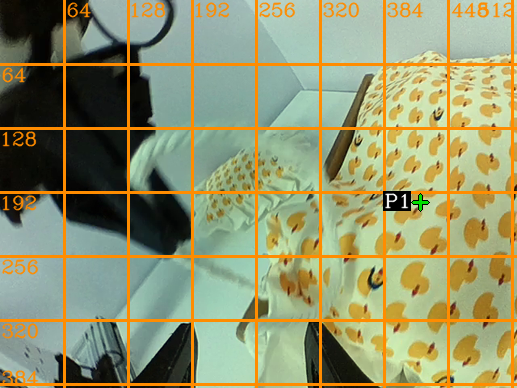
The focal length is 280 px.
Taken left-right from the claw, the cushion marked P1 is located 10.0 cm right.
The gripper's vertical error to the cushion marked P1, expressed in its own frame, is 2.1 cm up.
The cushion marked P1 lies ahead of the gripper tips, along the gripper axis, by 6.4 cm.
